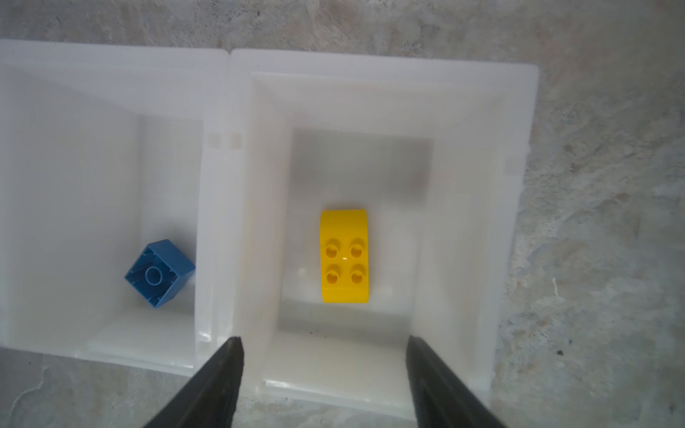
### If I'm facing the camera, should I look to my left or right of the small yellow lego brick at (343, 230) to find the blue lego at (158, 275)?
right

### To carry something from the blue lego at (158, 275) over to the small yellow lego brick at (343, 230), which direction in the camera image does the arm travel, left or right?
right

